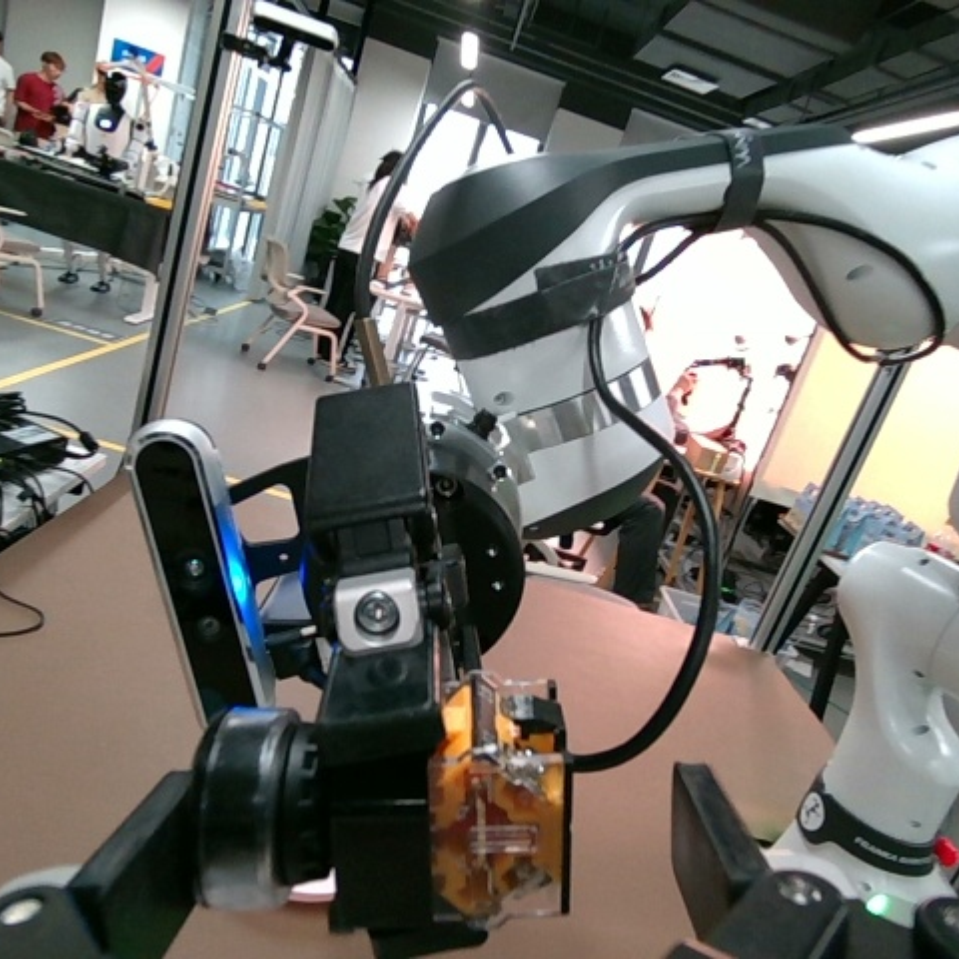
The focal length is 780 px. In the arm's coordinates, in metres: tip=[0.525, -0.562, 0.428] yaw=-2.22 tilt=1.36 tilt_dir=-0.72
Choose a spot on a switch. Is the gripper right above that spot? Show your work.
Switch: pixel (504, 802)
Spot straight below the gripper: (447, 780)
Error right in the image ≈ 0.008 m
Error up in the image ≈ -0.019 m
Image right, in the arm's axes = (cos(yaw), sin(yaw)) = (cos(-2.22), sin(-2.22)) = (-0.605, -0.797)
Image up, in the arm's axes = (-sin(yaw), cos(yaw)) = (0.797, -0.605)
Move = error right × image right + error up × image up = 0.008 × (-0.605, -0.797) + (-0.019) × (0.797, -0.605) = (-0.020, 0.005) m
Goal = tip + move = (0.525, -0.562) + (-0.020, 0.005) = (0.505, -0.557) m
Distance to move = √((-0.020)² + 0.005²) = 0.021 m
Lined up (within 0.02 m)? 0.021 ≥ 0.02, so no
